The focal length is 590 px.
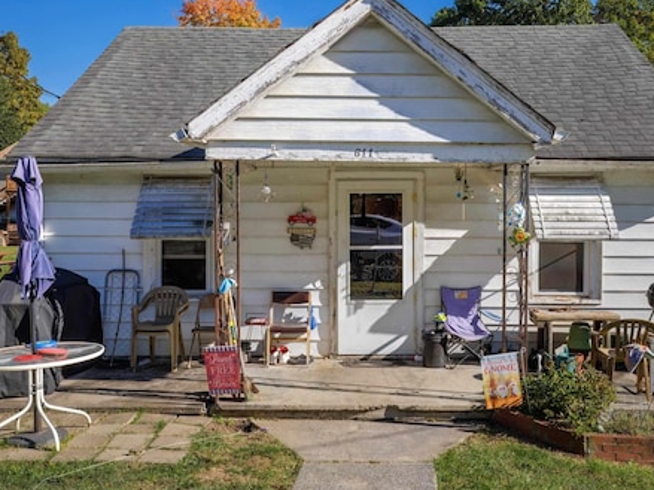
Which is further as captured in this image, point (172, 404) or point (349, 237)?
point (349, 237)

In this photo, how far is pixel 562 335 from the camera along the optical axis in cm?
791

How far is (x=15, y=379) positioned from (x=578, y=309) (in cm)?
703

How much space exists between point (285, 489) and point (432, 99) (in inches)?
163

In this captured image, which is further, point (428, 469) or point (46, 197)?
point (46, 197)

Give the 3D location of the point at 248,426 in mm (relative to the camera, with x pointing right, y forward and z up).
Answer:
(-778, 6056, -1808)

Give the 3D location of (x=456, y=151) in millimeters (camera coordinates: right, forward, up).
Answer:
(1413, 6352, 1022)

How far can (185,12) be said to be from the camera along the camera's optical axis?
3392 centimetres

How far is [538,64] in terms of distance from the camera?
1019cm

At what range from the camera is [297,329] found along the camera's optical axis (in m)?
7.92

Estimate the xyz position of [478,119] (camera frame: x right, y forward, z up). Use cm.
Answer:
(166, 633, 136)

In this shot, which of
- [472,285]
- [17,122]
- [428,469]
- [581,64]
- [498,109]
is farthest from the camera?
[17,122]

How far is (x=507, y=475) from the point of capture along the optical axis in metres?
4.86

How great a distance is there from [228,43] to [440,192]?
18.0ft

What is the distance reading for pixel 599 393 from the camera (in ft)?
17.8

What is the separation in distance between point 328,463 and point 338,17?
14.9 ft

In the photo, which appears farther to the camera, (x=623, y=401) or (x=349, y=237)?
(x=349, y=237)

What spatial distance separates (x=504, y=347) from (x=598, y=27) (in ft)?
24.8

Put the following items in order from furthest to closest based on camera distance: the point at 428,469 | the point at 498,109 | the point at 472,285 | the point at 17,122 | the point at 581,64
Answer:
the point at 17,122, the point at 581,64, the point at 472,285, the point at 498,109, the point at 428,469

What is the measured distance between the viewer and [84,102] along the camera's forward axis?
31.1ft

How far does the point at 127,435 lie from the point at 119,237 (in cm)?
330

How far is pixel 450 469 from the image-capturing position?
198 inches

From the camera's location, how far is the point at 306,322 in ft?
27.1
